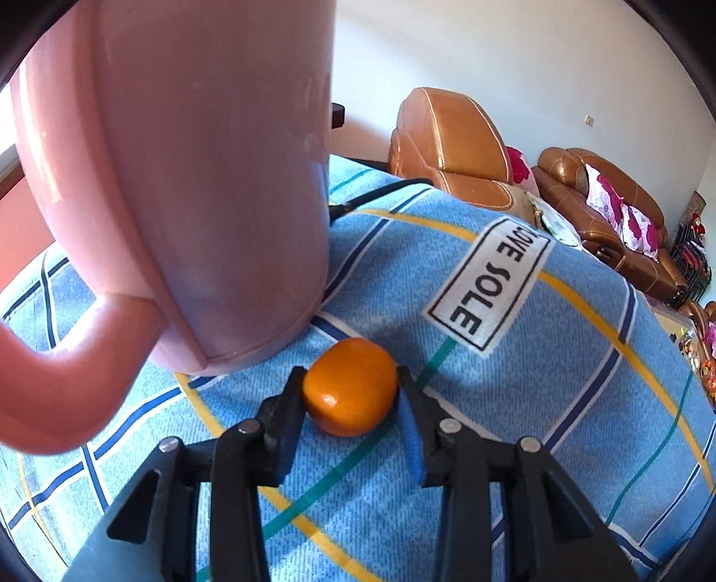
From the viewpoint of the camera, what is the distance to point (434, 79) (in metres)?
1.382

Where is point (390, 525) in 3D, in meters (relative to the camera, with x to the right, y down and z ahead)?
(0.016, 0.084, 0.079)

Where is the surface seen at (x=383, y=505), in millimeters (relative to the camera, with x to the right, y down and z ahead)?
(13, 77, 85)

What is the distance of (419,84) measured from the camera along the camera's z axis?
1.439 metres

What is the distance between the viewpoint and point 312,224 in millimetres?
107

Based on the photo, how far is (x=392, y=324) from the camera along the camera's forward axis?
117 millimetres

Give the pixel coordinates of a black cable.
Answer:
(367,198)

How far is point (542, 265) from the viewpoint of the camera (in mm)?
100

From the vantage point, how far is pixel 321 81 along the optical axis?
6.9cm

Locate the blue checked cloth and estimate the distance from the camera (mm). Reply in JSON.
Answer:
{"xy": [560, 367], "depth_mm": 88}

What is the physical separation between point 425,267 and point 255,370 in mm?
91

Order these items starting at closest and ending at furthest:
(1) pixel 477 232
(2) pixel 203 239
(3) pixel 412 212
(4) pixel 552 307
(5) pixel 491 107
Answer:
1. (2) pixel 203 239
2. (4) pixel 552 307
3. (1) pixel 477 232
4. (3) pixel 412 212
5. (5) pixel 491 107

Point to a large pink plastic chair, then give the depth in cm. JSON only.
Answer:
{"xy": [179, 179], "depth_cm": 5.1}

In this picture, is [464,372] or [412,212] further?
[412,212]

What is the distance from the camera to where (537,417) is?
3.52 inches

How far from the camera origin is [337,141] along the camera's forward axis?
187.6cm

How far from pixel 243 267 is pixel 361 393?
0.059 metres

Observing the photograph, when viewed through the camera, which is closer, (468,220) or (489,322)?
(489,322)

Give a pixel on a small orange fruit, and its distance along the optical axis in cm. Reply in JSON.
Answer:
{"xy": [350, 393], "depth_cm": 9.1}

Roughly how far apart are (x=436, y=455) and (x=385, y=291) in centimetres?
7.8

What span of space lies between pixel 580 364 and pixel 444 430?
73 mm
